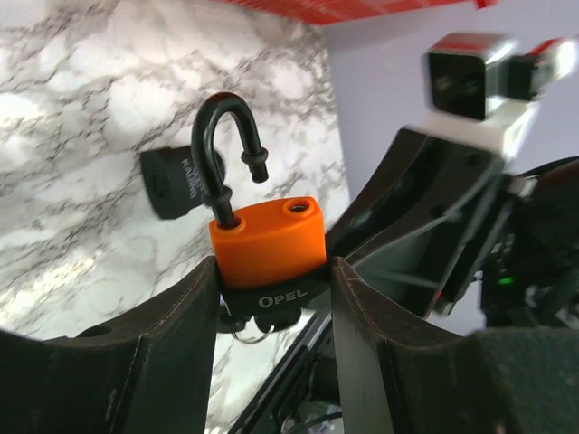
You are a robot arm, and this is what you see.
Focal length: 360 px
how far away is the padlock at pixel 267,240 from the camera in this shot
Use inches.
About 5.0 in
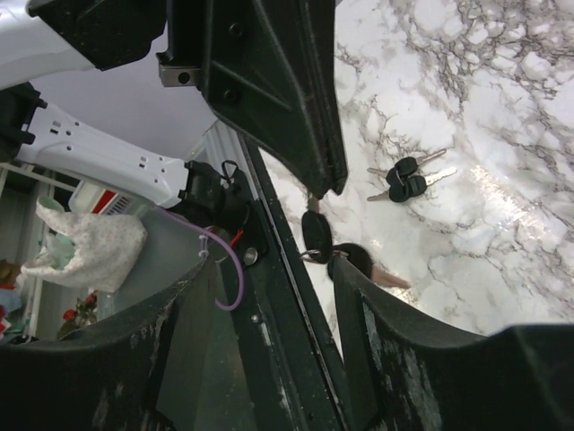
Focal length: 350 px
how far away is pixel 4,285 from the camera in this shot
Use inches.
About 78.2 in
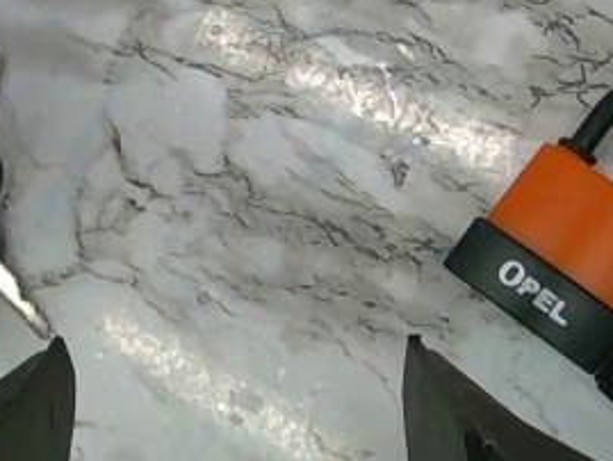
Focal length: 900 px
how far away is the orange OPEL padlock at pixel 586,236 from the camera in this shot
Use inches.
About 8.6 in
